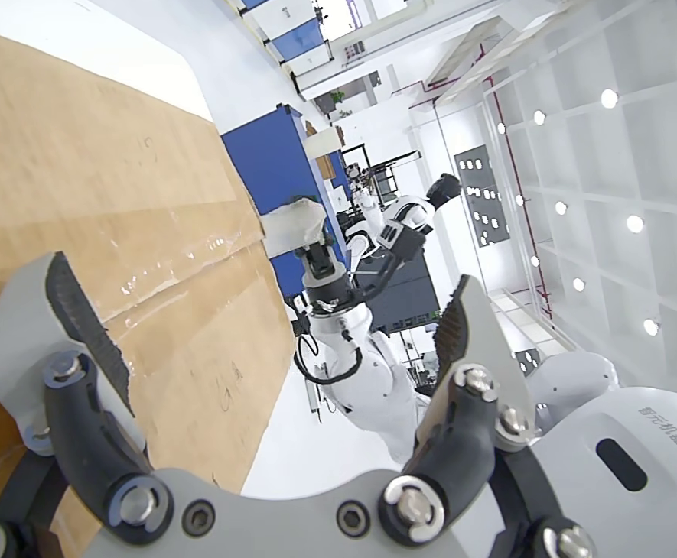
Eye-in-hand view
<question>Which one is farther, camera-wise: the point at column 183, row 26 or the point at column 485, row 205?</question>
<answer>the point at column 485, row 205</answer>
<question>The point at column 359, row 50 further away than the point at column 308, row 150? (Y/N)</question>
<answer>Y</answer>
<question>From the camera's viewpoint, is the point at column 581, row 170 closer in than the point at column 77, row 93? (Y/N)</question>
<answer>N</answer>
